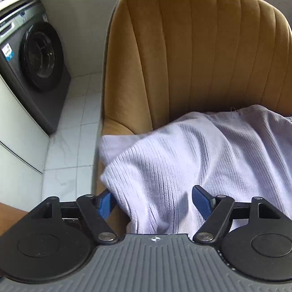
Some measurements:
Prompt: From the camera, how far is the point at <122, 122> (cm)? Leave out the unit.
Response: 29.1

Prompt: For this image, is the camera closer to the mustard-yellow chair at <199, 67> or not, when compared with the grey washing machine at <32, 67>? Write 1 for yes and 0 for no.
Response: 1

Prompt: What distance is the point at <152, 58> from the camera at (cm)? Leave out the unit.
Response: 26.6

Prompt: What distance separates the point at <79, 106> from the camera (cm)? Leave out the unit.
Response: 111.1

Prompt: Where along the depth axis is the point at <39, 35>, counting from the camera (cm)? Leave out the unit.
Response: 69.9

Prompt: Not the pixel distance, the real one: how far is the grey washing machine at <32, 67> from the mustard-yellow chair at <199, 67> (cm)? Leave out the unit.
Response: 90.4

